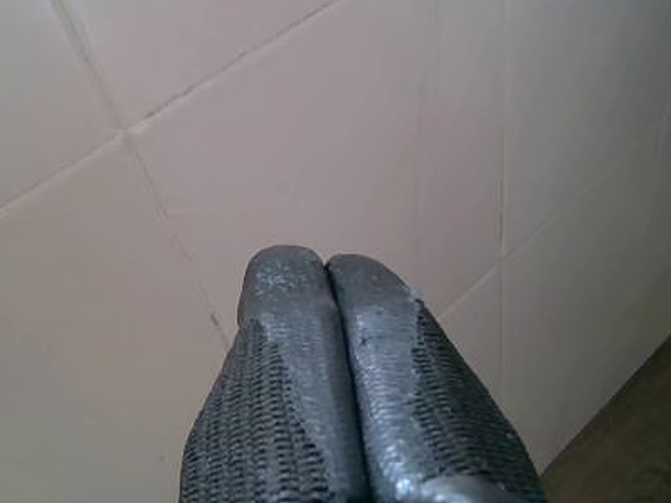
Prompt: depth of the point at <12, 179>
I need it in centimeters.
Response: 20.2 centimeters

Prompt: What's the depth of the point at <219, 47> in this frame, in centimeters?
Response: 23.1 centimeters

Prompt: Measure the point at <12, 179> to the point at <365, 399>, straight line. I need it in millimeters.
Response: 175 millimeters

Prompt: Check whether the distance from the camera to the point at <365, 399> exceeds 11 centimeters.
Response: No

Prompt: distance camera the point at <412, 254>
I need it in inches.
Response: 15.5 inches

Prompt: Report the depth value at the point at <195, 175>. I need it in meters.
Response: 0.256 meters

